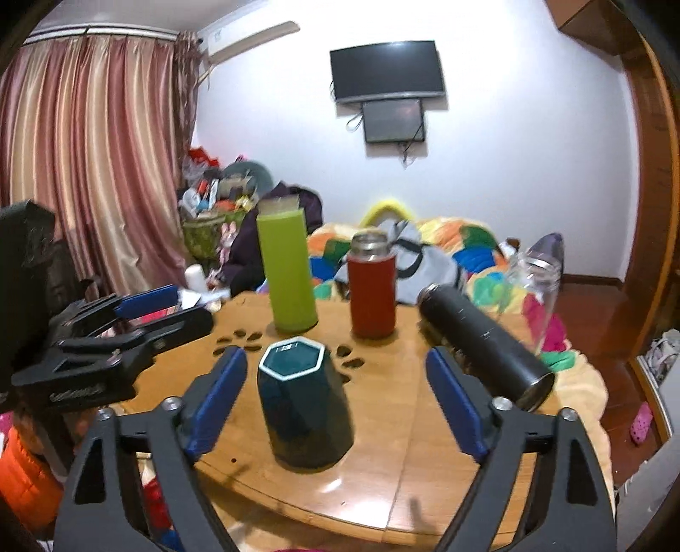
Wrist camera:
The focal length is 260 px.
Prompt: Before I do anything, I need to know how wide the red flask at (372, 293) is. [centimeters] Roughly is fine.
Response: 6 cm.

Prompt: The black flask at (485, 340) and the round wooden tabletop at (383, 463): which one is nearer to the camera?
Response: The round wooden tabletop.

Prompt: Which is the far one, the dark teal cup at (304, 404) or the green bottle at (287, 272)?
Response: The green bottle.

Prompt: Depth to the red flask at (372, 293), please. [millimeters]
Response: 311 mm.

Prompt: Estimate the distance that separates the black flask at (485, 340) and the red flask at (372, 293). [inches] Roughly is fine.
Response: 6 in.

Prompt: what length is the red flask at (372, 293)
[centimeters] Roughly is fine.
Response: 14 cm.

